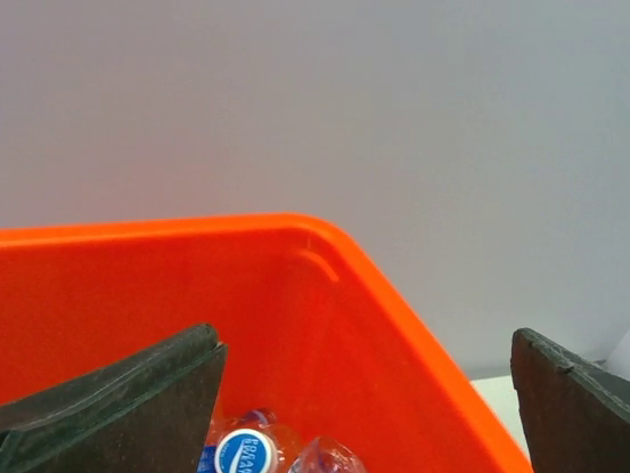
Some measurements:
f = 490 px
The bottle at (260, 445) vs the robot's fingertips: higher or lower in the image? lower
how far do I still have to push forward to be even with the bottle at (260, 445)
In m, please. 0.016
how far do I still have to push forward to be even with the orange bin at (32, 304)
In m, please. 0.093
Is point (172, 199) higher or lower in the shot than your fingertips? higher
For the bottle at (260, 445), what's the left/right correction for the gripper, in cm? 5.9 to the left
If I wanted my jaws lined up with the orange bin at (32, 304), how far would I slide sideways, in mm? 209 to the left
